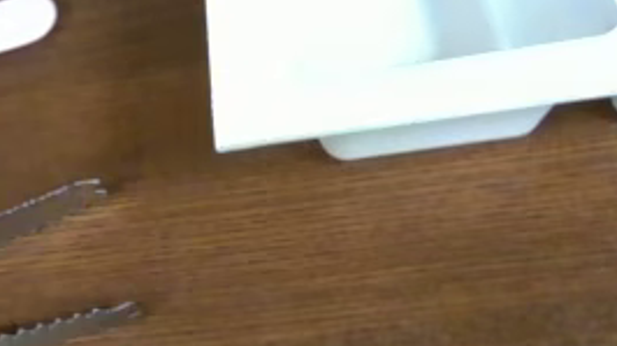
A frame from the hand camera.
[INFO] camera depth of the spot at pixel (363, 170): 21.4 centimetres.
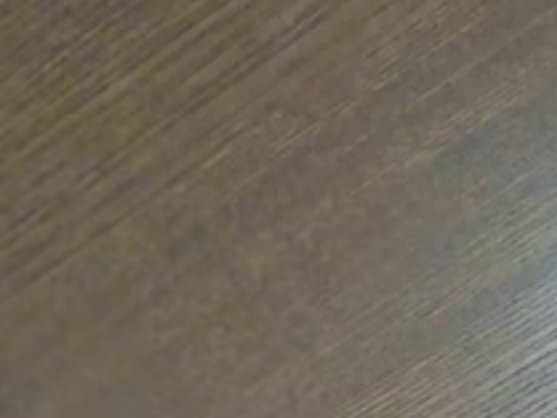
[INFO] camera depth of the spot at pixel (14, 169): 24.2 centimetres.
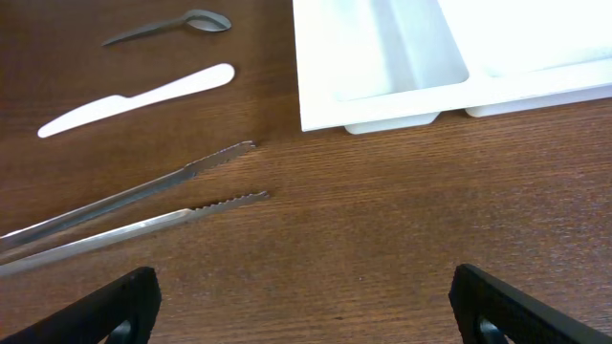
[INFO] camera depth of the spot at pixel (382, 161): 19.9 centimetres.
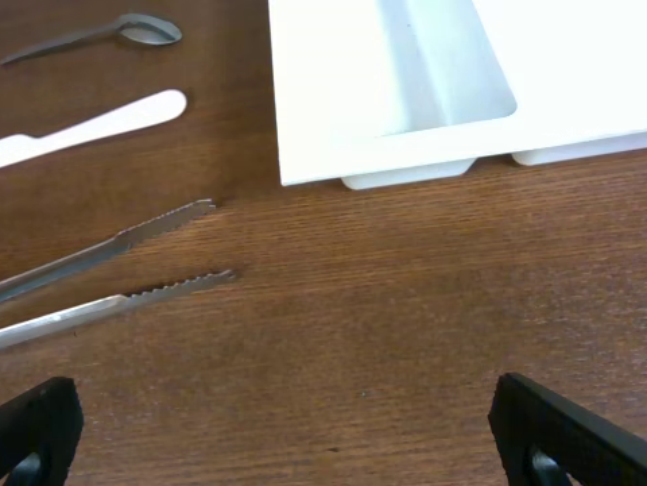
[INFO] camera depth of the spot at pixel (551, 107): 17.3 centimetres.
